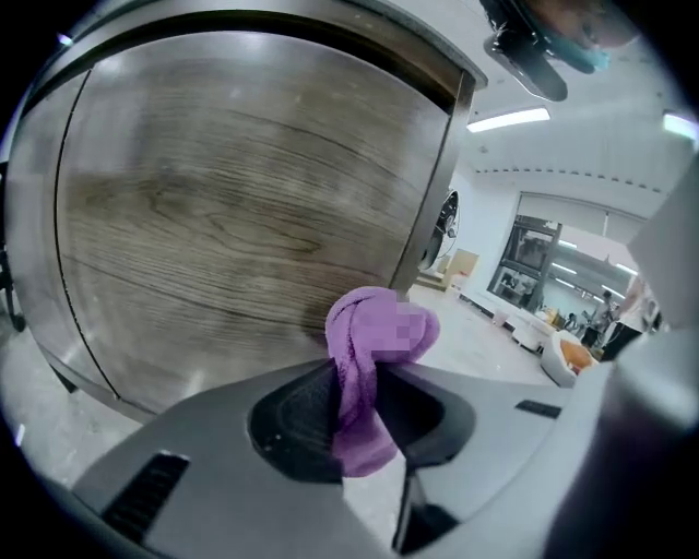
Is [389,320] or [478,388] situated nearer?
[478,388]

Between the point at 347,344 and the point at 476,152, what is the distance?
4145mm

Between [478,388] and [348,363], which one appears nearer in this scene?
[478,388]

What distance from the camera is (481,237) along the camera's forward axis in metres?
2.951

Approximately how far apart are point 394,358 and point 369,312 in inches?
1.21

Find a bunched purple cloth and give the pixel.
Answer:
(377, 333)

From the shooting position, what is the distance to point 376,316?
0.096m

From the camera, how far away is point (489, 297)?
2.681m

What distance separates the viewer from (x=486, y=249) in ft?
9.330

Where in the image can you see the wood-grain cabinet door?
[218,218]

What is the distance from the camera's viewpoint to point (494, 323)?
83.58 inches

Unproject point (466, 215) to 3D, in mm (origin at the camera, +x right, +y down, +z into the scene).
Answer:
(2677, -1461, 3234)

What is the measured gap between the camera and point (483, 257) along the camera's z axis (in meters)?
2.895

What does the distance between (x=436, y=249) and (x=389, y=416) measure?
1638mm

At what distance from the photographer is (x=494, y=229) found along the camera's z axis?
8.902 ft

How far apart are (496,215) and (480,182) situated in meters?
0.913

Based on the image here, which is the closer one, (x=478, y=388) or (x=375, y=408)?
(x=478, y=388)

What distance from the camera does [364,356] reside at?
0.285 feet

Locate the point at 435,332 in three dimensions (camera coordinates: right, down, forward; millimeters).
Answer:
(55, 35, 98)
